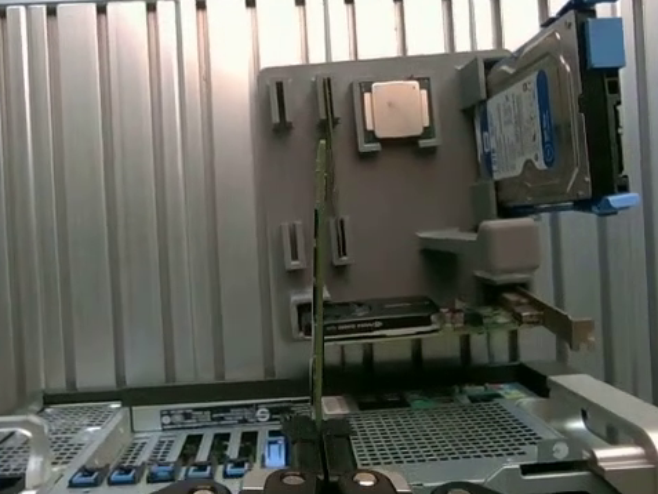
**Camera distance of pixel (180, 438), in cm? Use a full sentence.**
Pixel (180, 438) appears at a camera distance of 37.4 centimetres.

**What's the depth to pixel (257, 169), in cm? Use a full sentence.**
The range from the camera to pixel (257, 169) is 42.9 centimetres.

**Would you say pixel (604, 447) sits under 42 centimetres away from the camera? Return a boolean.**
true

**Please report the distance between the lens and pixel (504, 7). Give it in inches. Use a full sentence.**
In camera coordinates, pixel (504, 7) has a depth of 17.6 inches.

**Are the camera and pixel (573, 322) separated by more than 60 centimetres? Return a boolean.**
false

